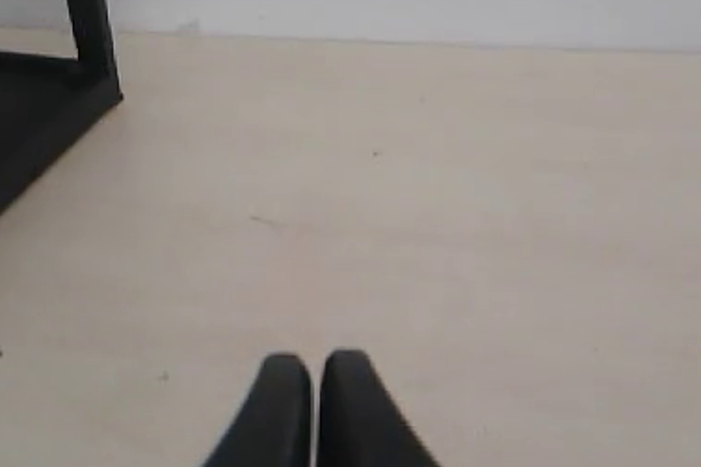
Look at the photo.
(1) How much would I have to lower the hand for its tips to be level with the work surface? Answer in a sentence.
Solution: I'd estimate 19 cm.
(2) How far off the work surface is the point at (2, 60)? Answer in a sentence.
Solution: Its height is 2 cm.
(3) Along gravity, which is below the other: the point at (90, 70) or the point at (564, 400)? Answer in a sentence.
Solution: It's the point at (564, 400).
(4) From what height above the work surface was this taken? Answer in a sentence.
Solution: It's 28 cm up.
